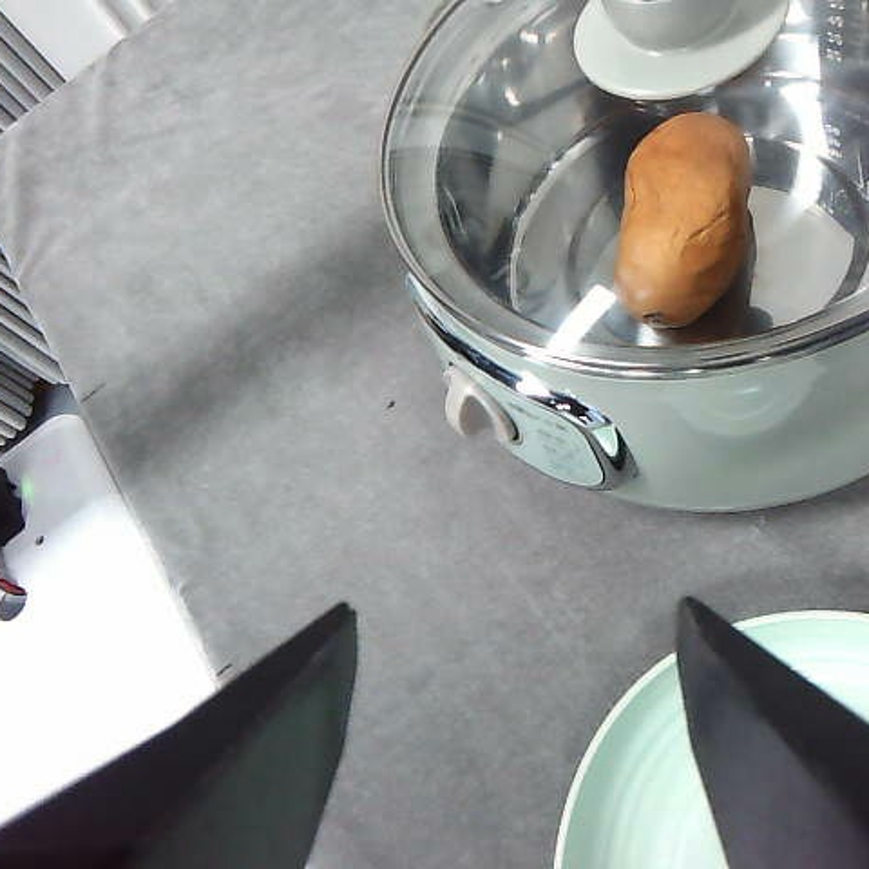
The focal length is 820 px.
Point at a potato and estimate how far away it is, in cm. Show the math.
Location: (685, 236)
Edges: (675, 326), (698, 112)
Size in pixels = √((698 - 675)² + (326 - 112)²) = 215 px
Real size ≈ 9.0 cm
Distance = focal length × real size / size in pixels = 820 × 9.0 / 215 = 34.3 cm
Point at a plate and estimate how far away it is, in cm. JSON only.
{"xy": [636, 813], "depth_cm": 31.6}
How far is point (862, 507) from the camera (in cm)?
35.0
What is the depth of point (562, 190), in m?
0.419
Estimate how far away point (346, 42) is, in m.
0.607
